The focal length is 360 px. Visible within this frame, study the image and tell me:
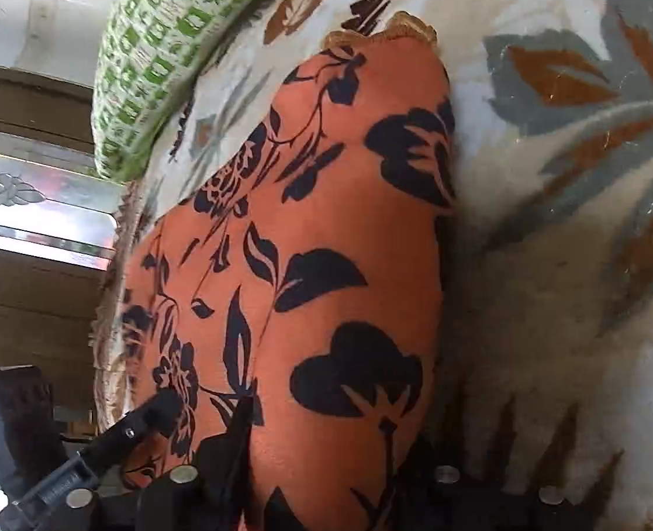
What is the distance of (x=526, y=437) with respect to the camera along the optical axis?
0.281 feet

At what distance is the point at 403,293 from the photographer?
9.0 cm

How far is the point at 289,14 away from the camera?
12.22 inches

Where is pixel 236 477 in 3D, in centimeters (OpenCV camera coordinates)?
(-2.2, 5.3, 7.6)

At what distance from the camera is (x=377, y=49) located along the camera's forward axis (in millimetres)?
124

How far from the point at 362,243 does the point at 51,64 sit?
4.410ft

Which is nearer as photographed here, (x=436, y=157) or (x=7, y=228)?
(x=436, y=157)

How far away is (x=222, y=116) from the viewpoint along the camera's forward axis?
35.1cm

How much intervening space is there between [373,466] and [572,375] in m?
0.062

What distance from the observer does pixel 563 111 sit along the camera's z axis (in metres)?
0.099

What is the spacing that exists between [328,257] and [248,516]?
0.241 feet

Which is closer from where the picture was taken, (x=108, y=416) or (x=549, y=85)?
(x=549, y=85)

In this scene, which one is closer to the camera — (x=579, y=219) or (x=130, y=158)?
(x=579, y=219)

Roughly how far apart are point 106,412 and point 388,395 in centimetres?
57.8

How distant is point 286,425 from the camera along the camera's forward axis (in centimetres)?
8.0

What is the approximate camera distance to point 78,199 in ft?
2.966

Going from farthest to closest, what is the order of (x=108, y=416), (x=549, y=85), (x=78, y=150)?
(x=78, y=150) > (x=108, y=416) > (x=549, y=85)

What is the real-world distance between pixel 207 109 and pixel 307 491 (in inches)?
17.17

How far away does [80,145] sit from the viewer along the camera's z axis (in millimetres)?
906

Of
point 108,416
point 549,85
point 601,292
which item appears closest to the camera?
point 601,292

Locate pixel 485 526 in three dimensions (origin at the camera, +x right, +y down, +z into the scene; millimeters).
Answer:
(35, 54, 56)

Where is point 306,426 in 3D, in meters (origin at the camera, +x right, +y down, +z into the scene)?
(-0.005, 0.038, 0.078)

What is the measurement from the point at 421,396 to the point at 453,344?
0.035 m
